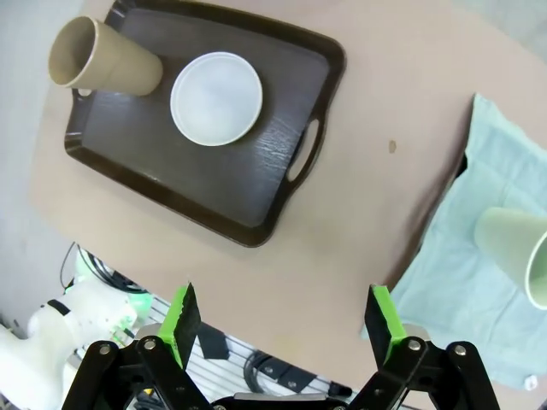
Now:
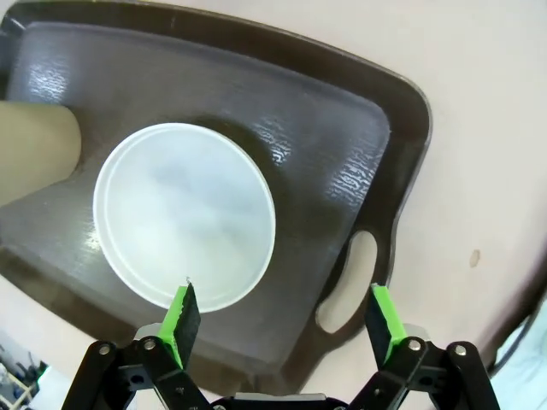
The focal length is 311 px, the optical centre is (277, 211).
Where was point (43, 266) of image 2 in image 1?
[112, 155]
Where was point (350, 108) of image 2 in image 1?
[307, 57]
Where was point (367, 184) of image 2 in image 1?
[316, 95]
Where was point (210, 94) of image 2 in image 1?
[237, 51]
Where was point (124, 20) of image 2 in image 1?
[194, 12]
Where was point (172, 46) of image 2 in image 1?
[219, 27]
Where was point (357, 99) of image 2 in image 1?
[311, 53]
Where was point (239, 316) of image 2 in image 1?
[239, 176]
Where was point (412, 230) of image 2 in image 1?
[344, 124]
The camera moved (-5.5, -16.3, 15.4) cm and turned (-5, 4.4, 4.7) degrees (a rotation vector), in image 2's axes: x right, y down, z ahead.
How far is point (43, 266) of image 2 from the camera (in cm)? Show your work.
In image 1: (112, 155)
Lens distortion: too large to triangulate
Depth by eye ~ 26.1 cm
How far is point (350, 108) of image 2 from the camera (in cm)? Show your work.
In image 1: (307, 57)
Lens distortion: too large to triangulate
Depth by eye ~ 19.7 cm
